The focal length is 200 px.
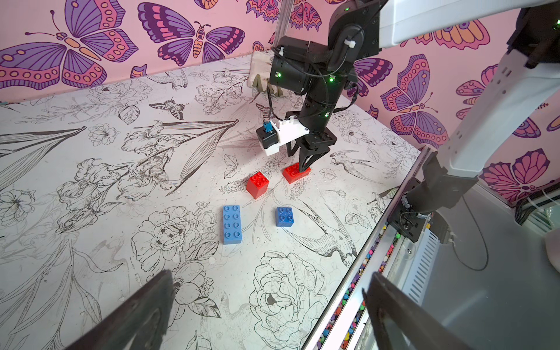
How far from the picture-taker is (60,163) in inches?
14.54

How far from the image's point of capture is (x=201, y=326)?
0.923 ft

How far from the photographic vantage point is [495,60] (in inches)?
19.88

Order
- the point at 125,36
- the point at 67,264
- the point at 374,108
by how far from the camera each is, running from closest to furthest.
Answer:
the point at 67,264
the point at 125,36
the point at 374,108

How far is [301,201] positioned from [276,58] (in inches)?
10.77

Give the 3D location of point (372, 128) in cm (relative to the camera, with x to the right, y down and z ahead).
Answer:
(35.1, -14.0, 68.4)

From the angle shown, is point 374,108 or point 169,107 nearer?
point 169,107

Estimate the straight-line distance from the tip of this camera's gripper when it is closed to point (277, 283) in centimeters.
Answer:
27.4

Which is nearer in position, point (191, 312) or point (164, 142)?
point (191, 312)

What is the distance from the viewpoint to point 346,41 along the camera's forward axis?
0.27 metres

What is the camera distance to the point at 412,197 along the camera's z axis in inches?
18.70

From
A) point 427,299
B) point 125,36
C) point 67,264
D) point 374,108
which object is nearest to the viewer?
point 67,264

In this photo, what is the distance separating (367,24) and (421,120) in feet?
1.85

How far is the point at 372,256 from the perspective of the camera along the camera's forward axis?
15.91 inches

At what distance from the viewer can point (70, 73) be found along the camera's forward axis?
18.88 inches

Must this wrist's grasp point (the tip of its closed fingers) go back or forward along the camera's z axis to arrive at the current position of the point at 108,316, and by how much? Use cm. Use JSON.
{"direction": "back", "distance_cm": 2.9}

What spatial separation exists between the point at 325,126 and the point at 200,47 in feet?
1.83

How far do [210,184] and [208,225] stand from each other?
0.09 metres

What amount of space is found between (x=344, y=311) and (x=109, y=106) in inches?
25.69

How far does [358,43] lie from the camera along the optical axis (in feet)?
0.88

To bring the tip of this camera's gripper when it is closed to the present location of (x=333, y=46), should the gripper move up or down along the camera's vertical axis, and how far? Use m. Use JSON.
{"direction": "up", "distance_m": 0.225}

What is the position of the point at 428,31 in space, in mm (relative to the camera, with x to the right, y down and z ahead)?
(208, -172, 259)

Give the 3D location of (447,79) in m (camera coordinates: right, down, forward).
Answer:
(0.522, -0.254, 0.580)

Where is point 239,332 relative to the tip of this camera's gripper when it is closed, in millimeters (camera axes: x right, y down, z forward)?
(-46, 171, 191)

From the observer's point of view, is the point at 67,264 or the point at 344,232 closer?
the point at 67,264

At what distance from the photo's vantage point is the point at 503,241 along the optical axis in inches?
19.96

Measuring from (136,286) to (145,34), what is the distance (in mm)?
591
